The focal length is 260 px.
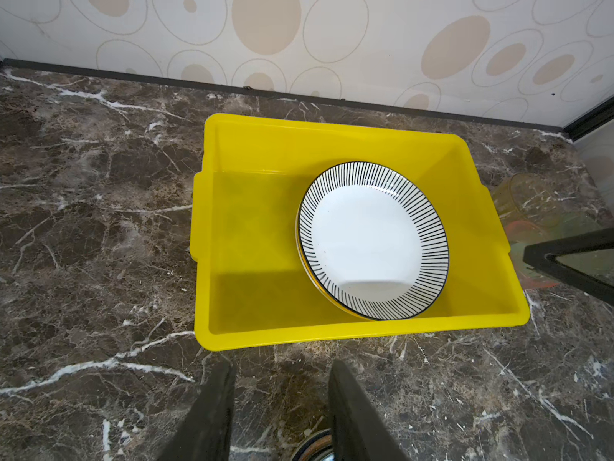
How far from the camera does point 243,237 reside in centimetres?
35.0

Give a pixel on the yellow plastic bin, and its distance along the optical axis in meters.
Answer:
(314, 139), 0.346 meters

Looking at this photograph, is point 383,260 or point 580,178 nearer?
point 383,260

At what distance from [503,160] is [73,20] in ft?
2.57

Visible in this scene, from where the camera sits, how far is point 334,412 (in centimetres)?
8.5

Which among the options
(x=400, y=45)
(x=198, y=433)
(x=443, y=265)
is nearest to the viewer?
(x=198, y=433)

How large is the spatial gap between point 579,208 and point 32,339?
35.51 inches

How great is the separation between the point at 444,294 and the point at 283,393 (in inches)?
10.56

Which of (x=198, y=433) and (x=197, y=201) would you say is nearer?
(x=198, y=433)

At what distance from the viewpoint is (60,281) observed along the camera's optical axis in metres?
0.27

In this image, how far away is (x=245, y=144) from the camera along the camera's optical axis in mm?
336

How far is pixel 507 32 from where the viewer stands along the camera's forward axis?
47.4 centimetres

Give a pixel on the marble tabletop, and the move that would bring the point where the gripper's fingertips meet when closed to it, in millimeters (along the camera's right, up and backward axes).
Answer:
(55, 239), offset (-300, 41, -193)

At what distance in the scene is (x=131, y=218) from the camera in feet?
1.05

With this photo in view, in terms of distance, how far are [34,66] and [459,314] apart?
727mm

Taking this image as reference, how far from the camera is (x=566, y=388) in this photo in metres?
0.41

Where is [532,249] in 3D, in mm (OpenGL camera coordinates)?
(208, -17, -264)

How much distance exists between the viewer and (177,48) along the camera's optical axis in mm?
403

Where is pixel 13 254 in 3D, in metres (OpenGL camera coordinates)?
(-0.346, -0.026, -0.269)
